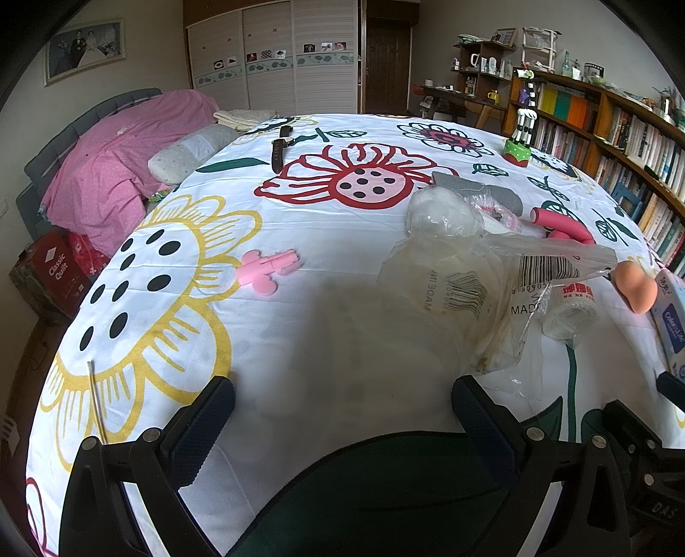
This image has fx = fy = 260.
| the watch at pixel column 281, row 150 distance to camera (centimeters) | 25.9 |
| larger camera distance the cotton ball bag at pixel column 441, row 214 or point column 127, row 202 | point column 127, row 202 |
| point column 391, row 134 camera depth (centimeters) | 32.9 |
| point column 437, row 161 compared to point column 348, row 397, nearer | point column 348, row 397 |
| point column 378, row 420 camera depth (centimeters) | 10.3 |
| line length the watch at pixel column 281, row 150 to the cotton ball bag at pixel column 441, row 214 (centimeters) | 21.2 |
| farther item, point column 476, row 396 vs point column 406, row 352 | point column 406, row 352 |
